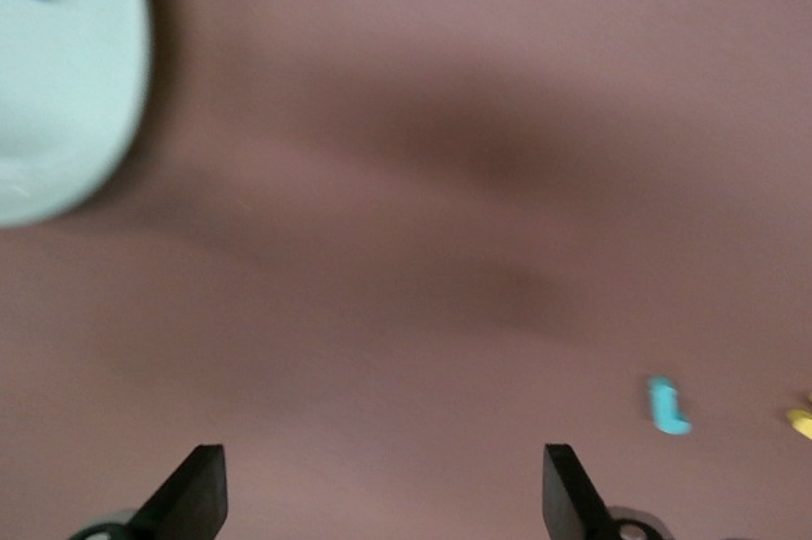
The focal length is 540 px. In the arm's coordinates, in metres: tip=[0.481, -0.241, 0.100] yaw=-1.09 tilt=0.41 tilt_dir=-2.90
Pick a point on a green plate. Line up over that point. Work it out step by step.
Green plate: at (63, 56)
Where the gripper would land: (420, 278)
Error right in the image ≈ -0.144 m
Error up in the image ≈ 0.104 m
Image right, in the arm's axes = (cos(yaw), sin(yaw)) = (cos(-1.09), sin(-1.09)) = (0.462, -0.887)
Image up, in the arm's axes = (-sin(yaw), cos(yaw)) = (0.887, 0.462)
Move = error right * image right + error up * image up = -0.144 * (0.462, -0.887) + 0.104 * (0.887, 0.462) = (0.026, 0.176) m
Goal = tip + move = (0.481, -0.241) + (0.026, 0.176) = (0.507, -0.065) m
Distance to move = sqrt(0.026^2 + 0.176^2) = 0.178 m
Lined up before moving (within 0.02 m)? 0.178 >= 0.02, so no
